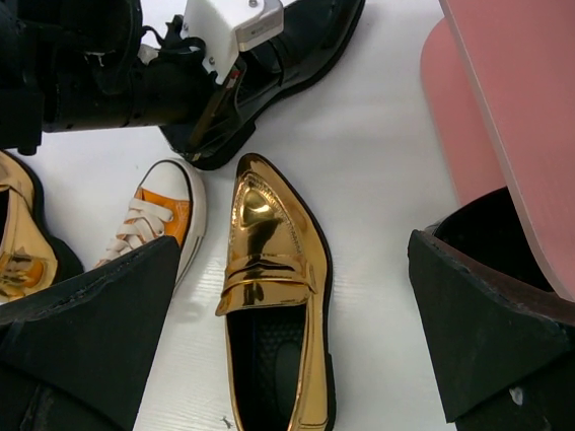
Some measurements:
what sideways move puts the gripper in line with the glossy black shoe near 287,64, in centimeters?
Around 1.3 cm to the left.
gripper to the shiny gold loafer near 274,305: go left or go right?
Going by the photo, left.
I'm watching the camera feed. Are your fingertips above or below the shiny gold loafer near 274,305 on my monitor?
In the picture, the fingertips are above the shiny gold loafer near 274,305.
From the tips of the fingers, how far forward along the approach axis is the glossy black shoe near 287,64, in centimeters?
Looks like 30.1 cm.
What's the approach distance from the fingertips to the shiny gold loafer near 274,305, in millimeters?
Roughly 58 mm.
